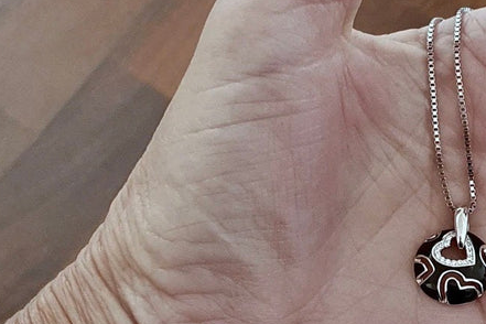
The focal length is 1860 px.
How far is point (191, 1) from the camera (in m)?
0.51
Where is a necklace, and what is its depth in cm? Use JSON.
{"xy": [456, 239], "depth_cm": 37.8}
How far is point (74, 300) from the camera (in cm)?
38.5
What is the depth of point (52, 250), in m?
0.48
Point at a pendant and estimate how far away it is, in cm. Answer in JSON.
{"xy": [454, 270], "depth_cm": 37.4}
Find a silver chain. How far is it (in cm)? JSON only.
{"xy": [462, 109], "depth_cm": 38.7}
